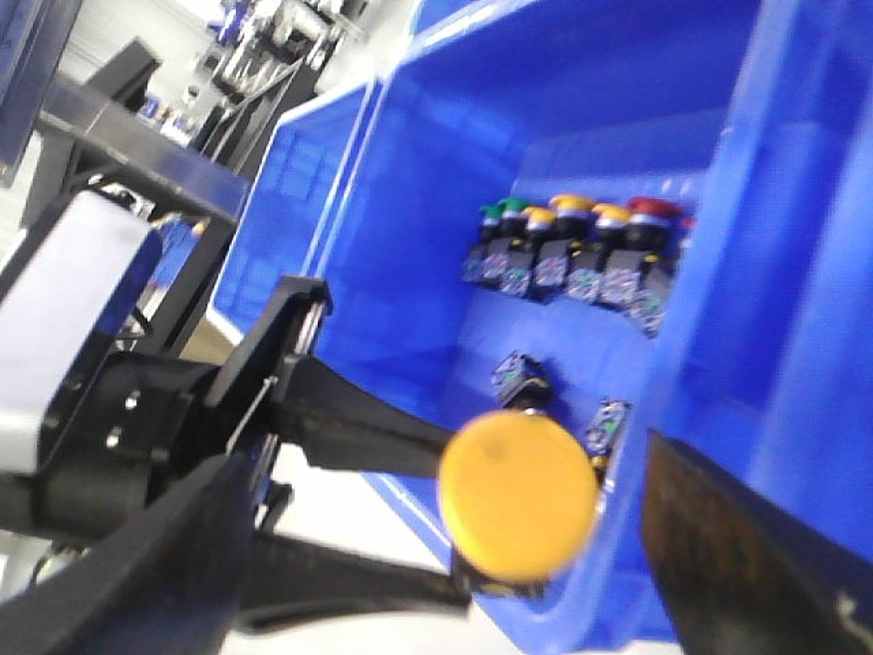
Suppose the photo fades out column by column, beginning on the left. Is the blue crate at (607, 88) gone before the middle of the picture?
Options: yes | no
no

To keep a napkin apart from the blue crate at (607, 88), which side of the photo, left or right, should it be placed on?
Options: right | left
left

